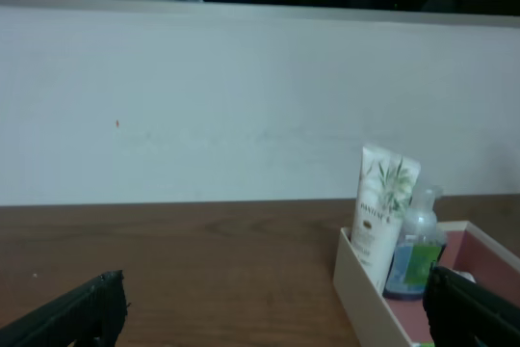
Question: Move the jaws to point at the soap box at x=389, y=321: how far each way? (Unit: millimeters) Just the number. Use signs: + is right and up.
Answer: 111, -175

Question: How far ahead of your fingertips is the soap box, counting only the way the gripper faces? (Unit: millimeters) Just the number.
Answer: 127

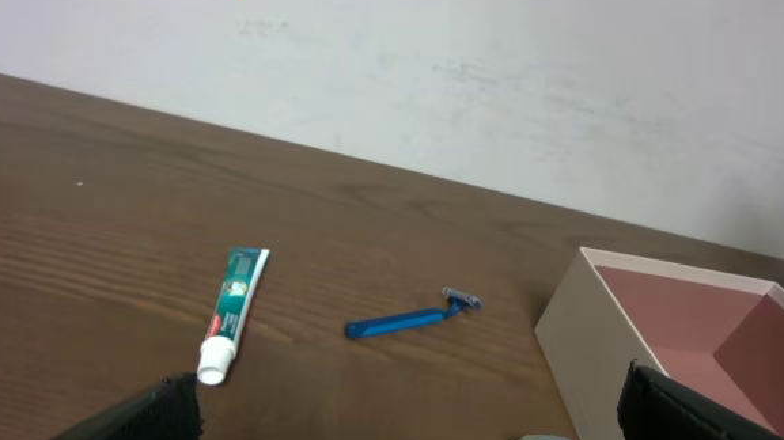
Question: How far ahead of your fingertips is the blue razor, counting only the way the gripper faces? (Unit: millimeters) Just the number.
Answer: 214

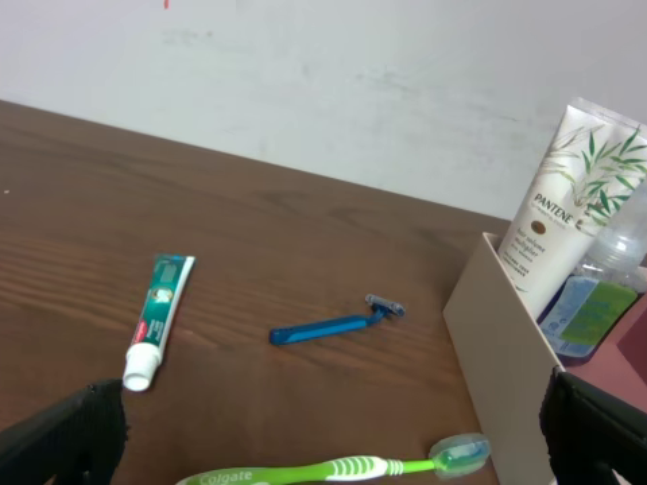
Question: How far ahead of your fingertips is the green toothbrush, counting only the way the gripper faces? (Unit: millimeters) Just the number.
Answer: 113

